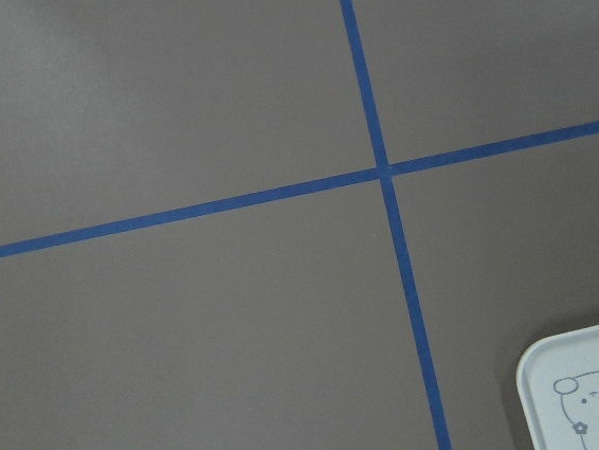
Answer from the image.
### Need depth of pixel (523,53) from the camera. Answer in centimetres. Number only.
39.7

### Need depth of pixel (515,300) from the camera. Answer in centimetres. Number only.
38.3

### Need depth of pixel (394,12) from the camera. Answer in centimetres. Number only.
41.1

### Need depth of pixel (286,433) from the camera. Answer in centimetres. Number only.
39.4

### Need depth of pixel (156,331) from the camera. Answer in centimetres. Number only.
41.2

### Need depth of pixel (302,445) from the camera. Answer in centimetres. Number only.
39.2

